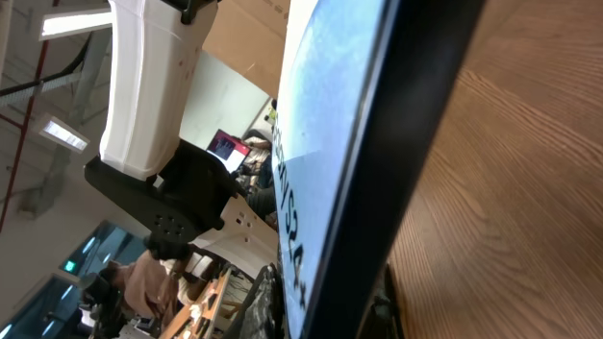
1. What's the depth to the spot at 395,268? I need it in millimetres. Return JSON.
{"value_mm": 591}
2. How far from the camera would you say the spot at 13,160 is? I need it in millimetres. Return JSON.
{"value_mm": 3654}
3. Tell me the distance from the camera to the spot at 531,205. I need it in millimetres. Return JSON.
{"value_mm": 429}
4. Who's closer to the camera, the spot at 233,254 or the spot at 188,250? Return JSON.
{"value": "spot at 233,254"}
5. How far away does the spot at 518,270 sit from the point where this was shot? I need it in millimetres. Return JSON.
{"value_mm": 394}
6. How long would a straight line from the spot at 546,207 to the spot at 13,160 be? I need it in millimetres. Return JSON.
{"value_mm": 4974}
